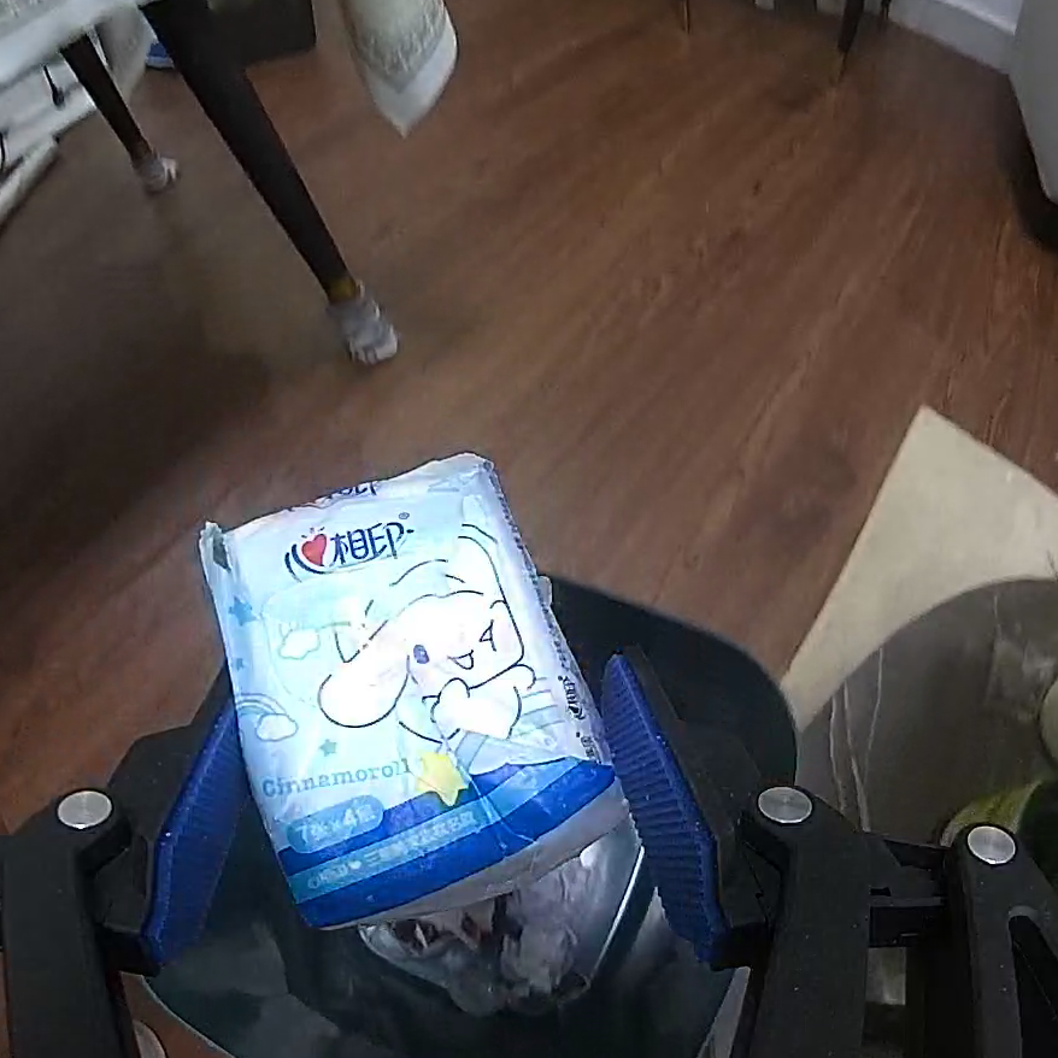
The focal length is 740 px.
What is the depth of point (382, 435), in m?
0.691
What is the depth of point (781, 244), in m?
0.771
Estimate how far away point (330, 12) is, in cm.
131.7
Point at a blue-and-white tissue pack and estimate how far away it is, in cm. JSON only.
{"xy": [424, 753], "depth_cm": 10.1}
